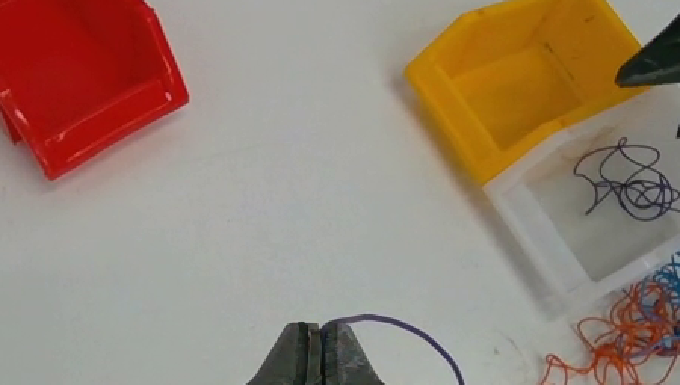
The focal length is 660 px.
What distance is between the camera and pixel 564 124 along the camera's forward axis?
51.1 centimetres

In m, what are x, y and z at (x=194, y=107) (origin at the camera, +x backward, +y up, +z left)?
(-0.530, 0.066, 0.116)

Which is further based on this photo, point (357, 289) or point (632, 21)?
point (632, 21)

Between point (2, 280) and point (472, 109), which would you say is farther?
point (472, 109)

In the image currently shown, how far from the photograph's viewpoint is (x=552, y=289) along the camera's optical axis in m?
0.520

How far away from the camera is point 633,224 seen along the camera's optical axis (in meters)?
0.567

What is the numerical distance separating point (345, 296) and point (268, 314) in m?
0.059

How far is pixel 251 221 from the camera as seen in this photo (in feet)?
1.615

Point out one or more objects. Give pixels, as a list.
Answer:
- thin purple cable (457, 369)

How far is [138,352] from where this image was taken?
42.8 cm

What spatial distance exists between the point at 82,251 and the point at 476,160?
305mm

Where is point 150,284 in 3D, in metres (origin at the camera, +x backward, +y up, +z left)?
(-0.452, -0.065, 0.132)

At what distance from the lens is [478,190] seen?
1.800 ft

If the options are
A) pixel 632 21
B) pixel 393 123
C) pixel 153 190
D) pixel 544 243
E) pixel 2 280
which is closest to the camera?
pixel 2 280

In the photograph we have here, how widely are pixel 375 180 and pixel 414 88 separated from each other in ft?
0.285

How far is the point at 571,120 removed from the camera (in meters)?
0.513

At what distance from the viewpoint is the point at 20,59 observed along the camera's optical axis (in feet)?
1.685

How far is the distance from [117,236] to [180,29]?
19.7cm
